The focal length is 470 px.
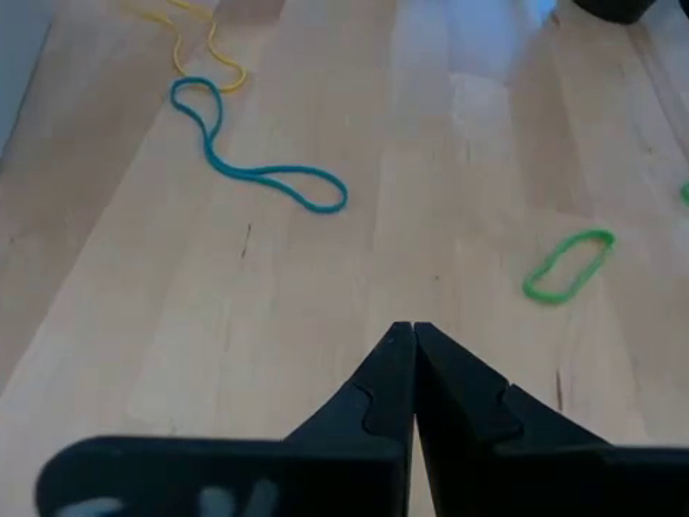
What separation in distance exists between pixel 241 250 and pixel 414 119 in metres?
0.162

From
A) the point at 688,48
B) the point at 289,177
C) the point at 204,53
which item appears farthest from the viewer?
the point at 688,48

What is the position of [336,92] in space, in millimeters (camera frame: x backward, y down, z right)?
(-327, -116, -5)

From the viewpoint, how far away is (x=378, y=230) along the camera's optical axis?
260 millimetres

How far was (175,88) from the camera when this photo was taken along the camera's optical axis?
302 mm

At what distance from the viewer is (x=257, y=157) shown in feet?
0.912

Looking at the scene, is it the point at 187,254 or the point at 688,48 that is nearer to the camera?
the point at 187,254

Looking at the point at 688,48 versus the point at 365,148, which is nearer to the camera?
the point at 365,148

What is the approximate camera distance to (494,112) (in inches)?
13.58

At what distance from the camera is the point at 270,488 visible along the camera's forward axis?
0.035 metres

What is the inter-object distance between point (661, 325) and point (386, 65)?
10.14 inches

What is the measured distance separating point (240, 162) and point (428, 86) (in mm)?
164

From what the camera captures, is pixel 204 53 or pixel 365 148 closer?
pixel 365 148

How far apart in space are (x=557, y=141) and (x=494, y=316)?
171 millimetres

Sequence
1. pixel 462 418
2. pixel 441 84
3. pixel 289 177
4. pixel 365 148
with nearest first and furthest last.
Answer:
1. pixel 462 418
2. pixel 289 177
3. pixel 365 148
4. pixel 441 84

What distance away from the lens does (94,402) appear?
0.185m

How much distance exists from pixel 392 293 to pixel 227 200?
0.337 ft

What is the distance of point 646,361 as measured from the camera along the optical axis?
0.238 m

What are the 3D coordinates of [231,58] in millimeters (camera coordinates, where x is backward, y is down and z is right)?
(-330, -141, -80)

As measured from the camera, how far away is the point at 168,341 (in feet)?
0.671

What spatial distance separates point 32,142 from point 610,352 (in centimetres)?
33.1

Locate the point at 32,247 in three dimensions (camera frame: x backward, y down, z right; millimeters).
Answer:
(-220, -5, -147)

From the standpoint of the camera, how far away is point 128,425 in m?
0.182
